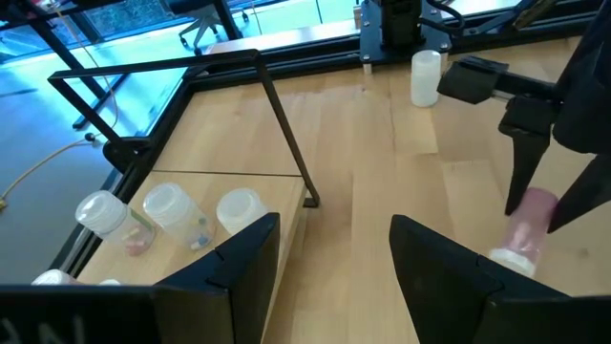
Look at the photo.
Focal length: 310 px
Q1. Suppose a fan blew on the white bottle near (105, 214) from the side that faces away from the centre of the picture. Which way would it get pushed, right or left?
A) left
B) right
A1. B

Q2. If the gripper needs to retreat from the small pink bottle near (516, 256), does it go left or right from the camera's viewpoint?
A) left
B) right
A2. A

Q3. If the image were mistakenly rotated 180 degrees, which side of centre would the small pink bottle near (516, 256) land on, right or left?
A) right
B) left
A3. B

